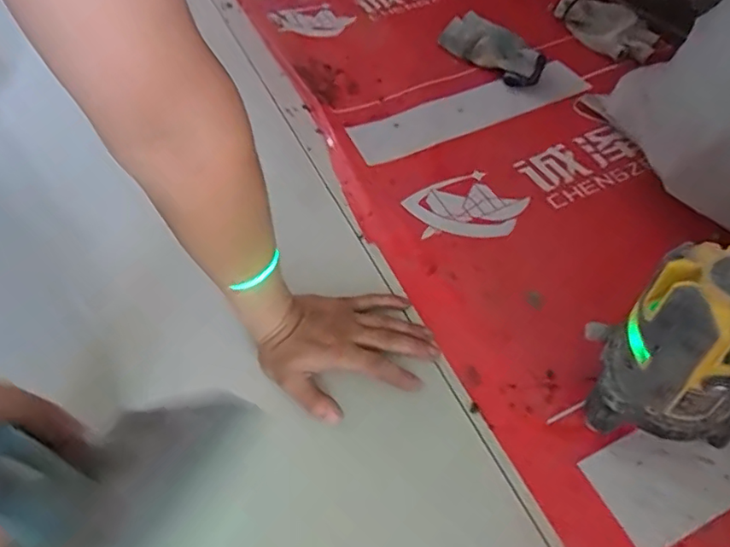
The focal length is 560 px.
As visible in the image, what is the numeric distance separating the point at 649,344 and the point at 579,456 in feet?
0.440

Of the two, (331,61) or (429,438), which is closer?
(429,438)

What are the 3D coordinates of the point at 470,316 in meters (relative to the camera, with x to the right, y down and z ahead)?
(0.108, 0.044, 0.569)

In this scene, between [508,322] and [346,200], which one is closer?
[508,322]

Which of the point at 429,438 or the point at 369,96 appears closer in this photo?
the point at 429,438

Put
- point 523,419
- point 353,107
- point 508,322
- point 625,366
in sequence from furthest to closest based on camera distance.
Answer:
point 353,107, point 508,322, point 523,419, point 625,366

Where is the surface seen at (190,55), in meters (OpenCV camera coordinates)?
(-0.097, -0.122, 0.312)

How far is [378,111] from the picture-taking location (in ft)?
2.522

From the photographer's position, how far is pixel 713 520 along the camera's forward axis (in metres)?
0.426

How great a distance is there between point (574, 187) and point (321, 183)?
305mm

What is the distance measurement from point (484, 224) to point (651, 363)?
280 mm

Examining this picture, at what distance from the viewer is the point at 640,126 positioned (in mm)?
605

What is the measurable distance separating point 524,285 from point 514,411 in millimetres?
145

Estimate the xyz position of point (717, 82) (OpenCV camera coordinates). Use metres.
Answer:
(0.327, -0.178, 0.509)

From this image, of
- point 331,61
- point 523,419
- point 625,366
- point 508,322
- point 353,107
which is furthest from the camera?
point 331,61

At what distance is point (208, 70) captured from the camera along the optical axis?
1.073 ft

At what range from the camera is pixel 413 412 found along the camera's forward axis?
0.506 meters

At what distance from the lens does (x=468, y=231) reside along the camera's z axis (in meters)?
0.634

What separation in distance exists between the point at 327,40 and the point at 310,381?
0.613 m

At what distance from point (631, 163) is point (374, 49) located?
1.431 feet

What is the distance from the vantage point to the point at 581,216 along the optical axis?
621 mm

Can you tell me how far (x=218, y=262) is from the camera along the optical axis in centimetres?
41.5

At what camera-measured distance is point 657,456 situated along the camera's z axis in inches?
18.31
